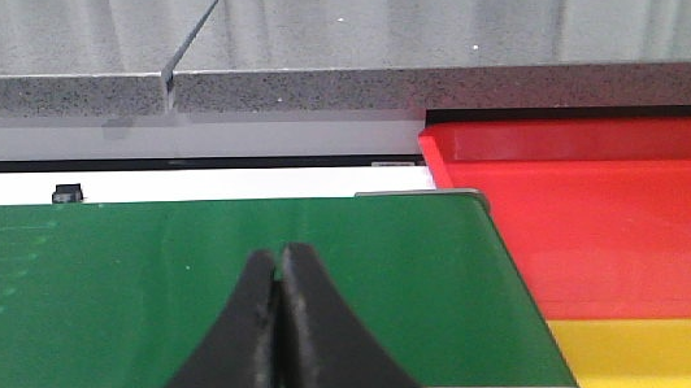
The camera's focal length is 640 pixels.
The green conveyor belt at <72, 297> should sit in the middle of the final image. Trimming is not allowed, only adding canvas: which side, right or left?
Left
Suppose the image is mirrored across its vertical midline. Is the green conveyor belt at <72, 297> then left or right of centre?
Right
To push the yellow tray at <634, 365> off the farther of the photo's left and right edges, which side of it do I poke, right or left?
Right
